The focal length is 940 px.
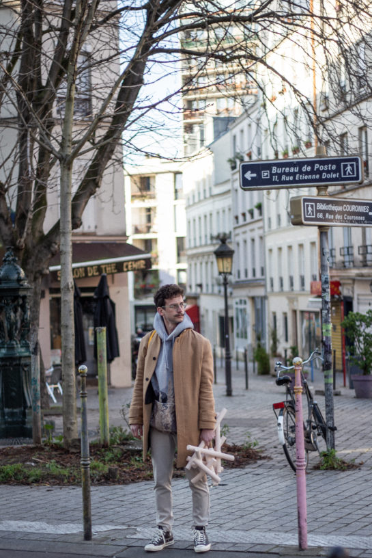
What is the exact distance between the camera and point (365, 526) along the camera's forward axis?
696 cm

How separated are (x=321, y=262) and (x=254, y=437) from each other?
4.03 meters

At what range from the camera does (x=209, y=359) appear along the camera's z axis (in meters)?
6.40

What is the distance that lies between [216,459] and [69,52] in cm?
680

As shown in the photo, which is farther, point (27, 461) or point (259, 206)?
point (259, 206)

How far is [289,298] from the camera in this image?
4824 cm

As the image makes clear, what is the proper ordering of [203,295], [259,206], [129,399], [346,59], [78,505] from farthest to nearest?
[203,295], [259,206], [129,399], [346,59], [78,505]

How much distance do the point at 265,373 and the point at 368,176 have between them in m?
7.99

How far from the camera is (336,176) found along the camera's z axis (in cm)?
928

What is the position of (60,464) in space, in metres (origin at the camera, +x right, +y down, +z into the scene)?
(-1.36, 2.01, 10.16)

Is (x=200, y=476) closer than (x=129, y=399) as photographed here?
Yes

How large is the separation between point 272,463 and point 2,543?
4.29 m

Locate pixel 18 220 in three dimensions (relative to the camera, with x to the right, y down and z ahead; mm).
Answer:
(-2867, -1000, 16024)

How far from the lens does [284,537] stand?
6743 millimetres

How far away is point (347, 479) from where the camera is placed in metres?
9.17

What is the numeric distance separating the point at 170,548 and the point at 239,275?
179 ft

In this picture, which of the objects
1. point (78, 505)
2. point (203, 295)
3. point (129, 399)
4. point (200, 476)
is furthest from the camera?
point (203, 295)

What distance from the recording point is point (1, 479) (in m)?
9.66

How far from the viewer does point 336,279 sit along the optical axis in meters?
38.6

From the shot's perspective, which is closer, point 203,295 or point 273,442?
point 273,442

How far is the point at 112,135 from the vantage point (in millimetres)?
13371

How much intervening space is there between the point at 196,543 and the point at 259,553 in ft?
1.40

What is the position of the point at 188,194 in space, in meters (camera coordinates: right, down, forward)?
(0.17, -6.95, 77.39)
